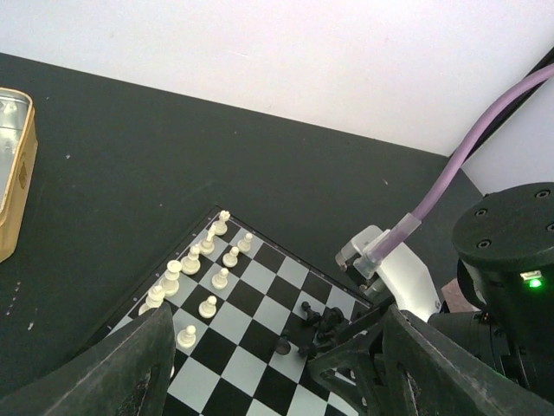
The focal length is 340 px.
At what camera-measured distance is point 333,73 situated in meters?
0.65

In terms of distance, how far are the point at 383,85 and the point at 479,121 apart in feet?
1.79

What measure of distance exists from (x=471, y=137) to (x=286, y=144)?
0.42m

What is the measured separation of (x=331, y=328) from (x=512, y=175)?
27.28 inches

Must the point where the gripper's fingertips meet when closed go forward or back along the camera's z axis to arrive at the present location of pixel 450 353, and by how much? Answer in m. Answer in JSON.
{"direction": "back", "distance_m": 0.030}

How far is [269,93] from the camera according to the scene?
0.65 metres

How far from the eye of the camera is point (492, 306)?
6.36 inches

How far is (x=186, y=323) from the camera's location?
0.989ft

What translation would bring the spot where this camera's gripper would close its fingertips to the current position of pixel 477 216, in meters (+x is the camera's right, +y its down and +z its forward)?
(0.101, -0.030, 0.076)

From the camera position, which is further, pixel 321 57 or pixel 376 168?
pixel 376 168

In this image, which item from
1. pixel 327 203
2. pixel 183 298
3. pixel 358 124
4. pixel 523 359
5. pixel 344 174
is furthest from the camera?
pixel 358 124

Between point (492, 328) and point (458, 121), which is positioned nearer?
point (492, 328)

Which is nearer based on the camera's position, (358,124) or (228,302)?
(228,302)

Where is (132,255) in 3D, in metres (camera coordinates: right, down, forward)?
(-0.147, 0.045, 0.341)

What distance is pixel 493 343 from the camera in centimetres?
19.0

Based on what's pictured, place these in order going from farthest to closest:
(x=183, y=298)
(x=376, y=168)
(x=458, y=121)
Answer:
1. (x=458, y=121)
2. (x=376, y=168)
3. (x=183, y=298)

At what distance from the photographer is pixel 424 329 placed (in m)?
0.08

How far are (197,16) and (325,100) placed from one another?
28.9 cm

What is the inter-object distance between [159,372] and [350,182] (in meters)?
0.54

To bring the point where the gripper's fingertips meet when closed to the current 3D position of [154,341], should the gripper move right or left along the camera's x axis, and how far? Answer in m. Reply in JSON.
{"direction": "left", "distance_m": 0.030}

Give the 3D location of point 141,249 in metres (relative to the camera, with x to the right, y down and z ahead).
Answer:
(-0.142, 0.040, 0.350)

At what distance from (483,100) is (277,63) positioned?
0.52m

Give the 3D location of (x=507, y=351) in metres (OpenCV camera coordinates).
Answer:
(0.126, 0.077, 0.184)

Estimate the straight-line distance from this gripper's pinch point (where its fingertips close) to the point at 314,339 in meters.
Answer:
0.27

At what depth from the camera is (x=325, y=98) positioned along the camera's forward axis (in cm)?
69.1

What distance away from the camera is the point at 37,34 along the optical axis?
1.615 ft

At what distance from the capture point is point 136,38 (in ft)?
1.72
